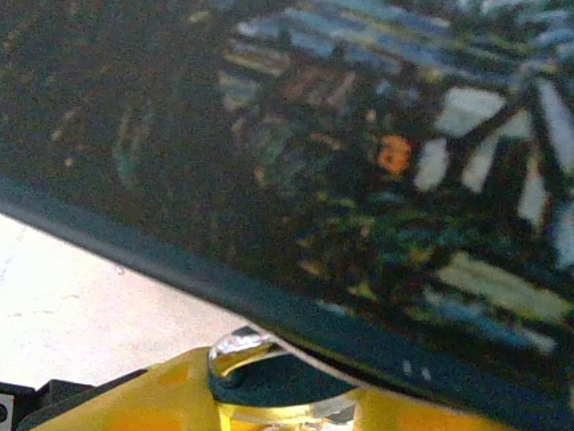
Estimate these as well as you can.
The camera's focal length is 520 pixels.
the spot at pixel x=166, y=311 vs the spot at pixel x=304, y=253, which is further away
The spot at pixel x=166, y=311
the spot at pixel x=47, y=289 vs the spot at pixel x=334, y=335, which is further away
The spot at pixel x=47, y=289
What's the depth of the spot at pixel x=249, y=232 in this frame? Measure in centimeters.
5.5 cm
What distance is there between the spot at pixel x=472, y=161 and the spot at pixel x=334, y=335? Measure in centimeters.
2.3 cm
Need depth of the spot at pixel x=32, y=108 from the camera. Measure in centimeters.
6.0 cm
